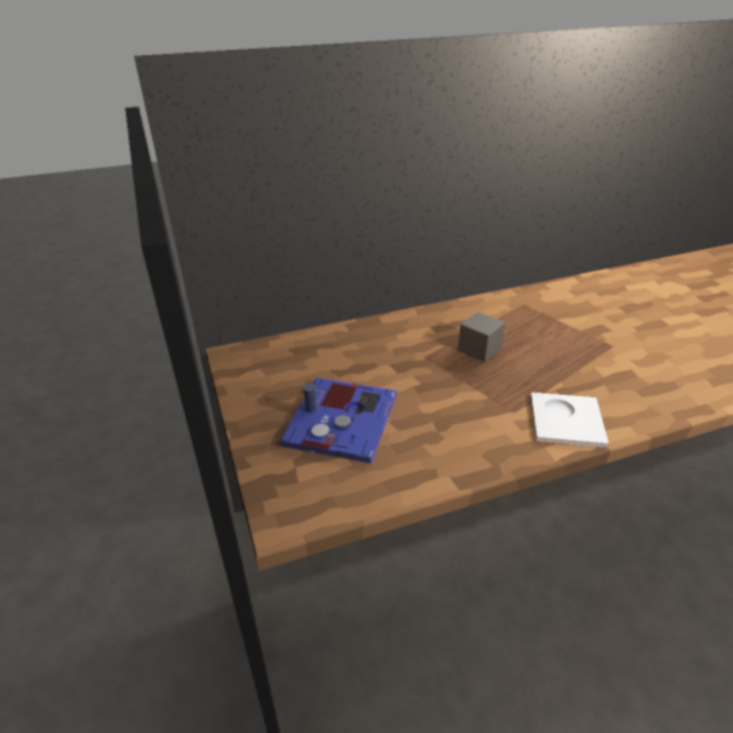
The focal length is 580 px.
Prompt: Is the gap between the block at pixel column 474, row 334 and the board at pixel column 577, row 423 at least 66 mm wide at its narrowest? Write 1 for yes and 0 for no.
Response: 1

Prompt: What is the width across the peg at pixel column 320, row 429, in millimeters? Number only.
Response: 27

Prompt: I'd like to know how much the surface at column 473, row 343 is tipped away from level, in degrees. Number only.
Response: 90

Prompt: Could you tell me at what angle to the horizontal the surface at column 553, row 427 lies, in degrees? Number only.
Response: 0

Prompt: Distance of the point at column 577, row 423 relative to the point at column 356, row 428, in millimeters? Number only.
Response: 350

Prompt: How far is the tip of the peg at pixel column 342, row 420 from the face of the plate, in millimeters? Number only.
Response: 10

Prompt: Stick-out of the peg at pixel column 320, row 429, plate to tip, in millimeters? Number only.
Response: 7

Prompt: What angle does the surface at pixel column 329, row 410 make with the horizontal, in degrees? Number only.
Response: 1

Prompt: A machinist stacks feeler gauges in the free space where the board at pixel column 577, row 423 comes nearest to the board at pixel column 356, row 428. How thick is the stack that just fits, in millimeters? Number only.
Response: 227

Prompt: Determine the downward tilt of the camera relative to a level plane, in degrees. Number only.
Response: 36

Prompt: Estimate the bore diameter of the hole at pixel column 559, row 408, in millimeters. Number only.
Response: 50

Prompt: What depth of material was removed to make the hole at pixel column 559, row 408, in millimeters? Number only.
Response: 9

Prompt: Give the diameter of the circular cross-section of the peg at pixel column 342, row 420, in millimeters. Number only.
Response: 25

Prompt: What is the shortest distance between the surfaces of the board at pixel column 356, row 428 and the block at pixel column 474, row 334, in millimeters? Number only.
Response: 181

